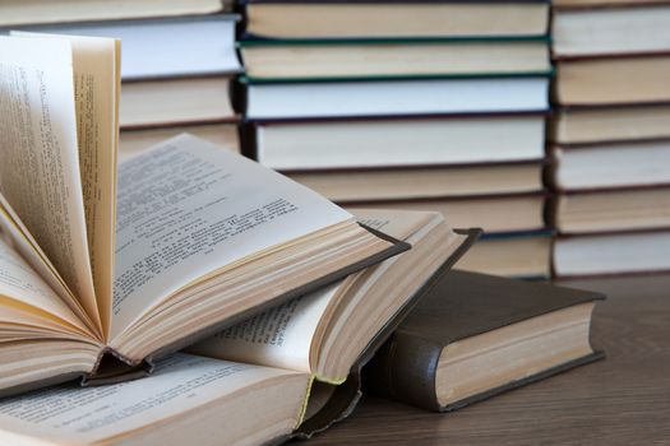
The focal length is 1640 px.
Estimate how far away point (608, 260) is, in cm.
123.5
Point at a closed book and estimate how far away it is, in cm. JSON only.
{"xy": [397, 97], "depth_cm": 116.6}
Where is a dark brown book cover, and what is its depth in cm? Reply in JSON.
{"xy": [458, 323], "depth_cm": 76.6}
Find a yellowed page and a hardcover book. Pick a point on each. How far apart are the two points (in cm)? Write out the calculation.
Yellowed page: pixel (97, 156), depth ≈ 69.6 cm
Hardcover book: pixel (481, 340), depth ≈ 75.4 cm
Offset in the image plane ≈ 18.7 cm
Depth offset = 75.4 - 69.6 = 5.8 cm
Straight-line distance = √(offset in the image plane² + depth offset²) = √(18.7² + 5.8²) = 19.6 cm
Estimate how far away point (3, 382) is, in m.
0.67
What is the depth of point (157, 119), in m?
1.14
